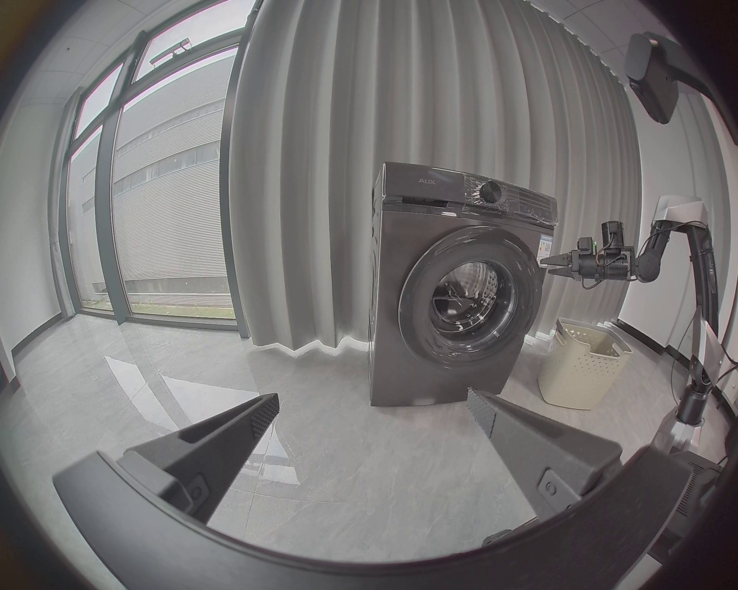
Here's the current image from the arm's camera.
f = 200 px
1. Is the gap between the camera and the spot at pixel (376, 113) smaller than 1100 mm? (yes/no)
Yes
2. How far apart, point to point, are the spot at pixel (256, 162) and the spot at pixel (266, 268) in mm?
508 mm
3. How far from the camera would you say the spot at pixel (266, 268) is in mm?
926 mm
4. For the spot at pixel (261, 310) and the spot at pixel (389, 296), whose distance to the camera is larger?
The spot at pixel (261, 310)
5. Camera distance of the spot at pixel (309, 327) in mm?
1066 mm
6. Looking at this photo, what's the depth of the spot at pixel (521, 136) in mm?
718 mm
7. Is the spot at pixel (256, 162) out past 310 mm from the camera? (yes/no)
Yes
